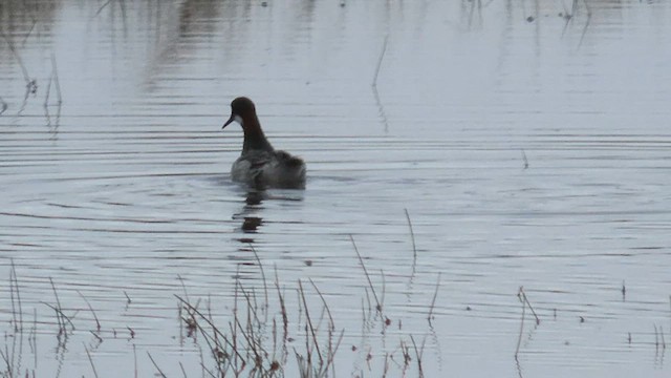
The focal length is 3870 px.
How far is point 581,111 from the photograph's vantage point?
33.3m

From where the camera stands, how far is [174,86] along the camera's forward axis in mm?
37406

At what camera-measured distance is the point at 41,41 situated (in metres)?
44.6

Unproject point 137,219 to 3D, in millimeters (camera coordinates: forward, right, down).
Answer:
(24141, -1234, 193)

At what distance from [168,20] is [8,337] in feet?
107

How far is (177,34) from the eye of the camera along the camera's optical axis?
1839 inches

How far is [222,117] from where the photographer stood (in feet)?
111

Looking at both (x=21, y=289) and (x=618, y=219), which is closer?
(x=21, y=289)

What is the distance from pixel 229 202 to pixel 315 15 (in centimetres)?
2484

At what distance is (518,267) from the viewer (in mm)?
20281

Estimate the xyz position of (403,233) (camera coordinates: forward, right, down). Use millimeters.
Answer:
(22750, 398, 262)

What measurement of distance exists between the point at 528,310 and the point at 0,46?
88.4 feet

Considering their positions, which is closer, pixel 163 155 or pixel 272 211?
pixel 272 211

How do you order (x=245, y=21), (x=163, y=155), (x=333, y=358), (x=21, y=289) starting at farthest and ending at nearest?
(x=245, y=21) > (x=163, y=155) > (x=21, y=289) > (x=333, y=358)

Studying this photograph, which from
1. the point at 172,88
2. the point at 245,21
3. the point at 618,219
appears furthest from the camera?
the point at 245,21

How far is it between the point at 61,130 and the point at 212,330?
49.3 ft

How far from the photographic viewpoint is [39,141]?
102 ft

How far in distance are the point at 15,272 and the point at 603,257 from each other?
10.5 ft

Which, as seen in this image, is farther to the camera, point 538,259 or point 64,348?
point 538,259

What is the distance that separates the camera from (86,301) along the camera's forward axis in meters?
18.7

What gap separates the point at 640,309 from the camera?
59.1 ft

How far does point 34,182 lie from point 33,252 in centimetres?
550

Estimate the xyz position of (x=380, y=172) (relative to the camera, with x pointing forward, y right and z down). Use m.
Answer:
(27.83, 0.32, -0.12)
